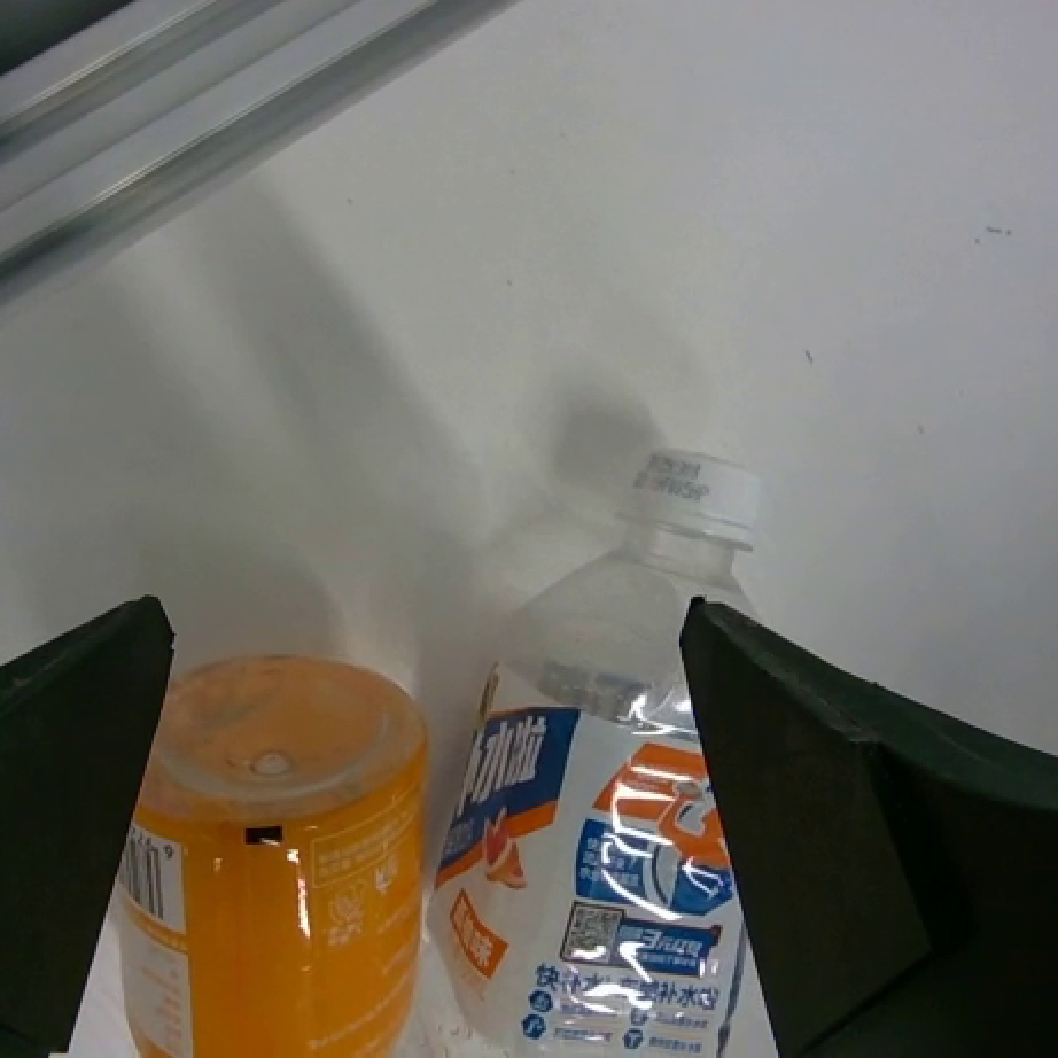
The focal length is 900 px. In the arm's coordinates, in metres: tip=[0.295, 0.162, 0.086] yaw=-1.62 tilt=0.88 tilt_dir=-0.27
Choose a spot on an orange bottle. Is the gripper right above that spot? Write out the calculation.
Orange bottle: pixel (283, 854)
Going straight down, the gripper lands at: (355, 577)
Gap right in the picture ≈ -0.022 m
Gap up in the picture ≈ -0.042 m
Picture right, in the arm's axes = (cos(yaw), sin(yaw)) = (cos(-1.62), sin(-1.62)) = (-0.049, -0.999)
Picture up, in the arm's axes = (-sin(yaw), cos(yaw)) = (0.999, -0.049)
Move = gap right · picture right + gap up · picture up = -0.022 · (-0.049, -0.999) + (-0.042) · (0.999, -0.049) = (-0.041, 0.024) m
Goal = tip + move = (0.295, 0.162) + (-0.041, 0.024) = (0.254, 0.186) m
Length of the move = √((-0.041)² + 0.024²) = 0.048 m
Lined up (within 0.02 m)? 0.048 ≥ 0.02, so no
